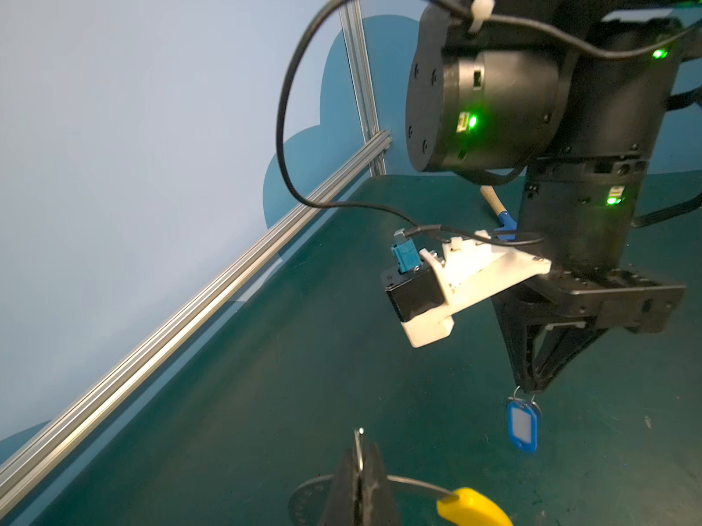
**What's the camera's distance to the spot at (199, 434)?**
37.8 centimeters

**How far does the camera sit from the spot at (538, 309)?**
17.9 centimeters

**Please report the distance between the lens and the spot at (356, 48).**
71.5 centimeters

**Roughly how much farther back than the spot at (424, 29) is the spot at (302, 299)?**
37.3 centimeters

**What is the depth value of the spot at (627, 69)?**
14.4 centimeters

